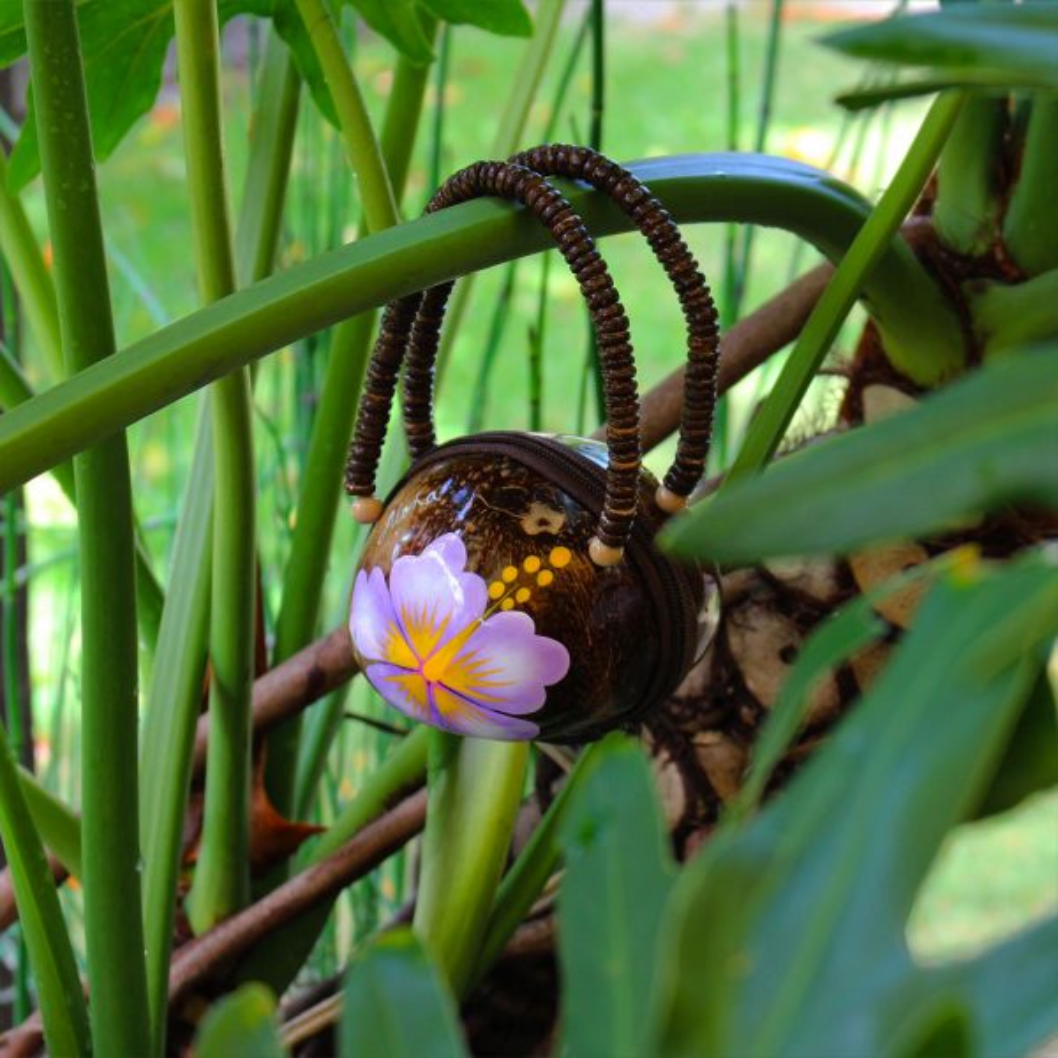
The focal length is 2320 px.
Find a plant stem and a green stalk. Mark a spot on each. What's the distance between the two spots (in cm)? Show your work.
Plant stem: at (334, 443), depth ≈ 105.5 cm
Green stalk: at (191, 556), depth ≈ 103.2 cm
Offset in the image plane ≈ 8.0 cm
Depth offset = 105.5 - 103.2 = 2.3 cm
Distance = sqrt(offset in the image plane^2 + depth offset^2) = sqrt(8.0^2 + 2.3^2) = 8.3 cm
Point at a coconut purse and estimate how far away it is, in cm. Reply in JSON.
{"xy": [531, 512], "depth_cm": 78.8}
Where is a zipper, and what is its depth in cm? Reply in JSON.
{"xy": [637, 551], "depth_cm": 79.1}
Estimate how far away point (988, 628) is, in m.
0.489
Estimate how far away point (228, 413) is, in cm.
93.6
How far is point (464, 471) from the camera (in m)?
0.806
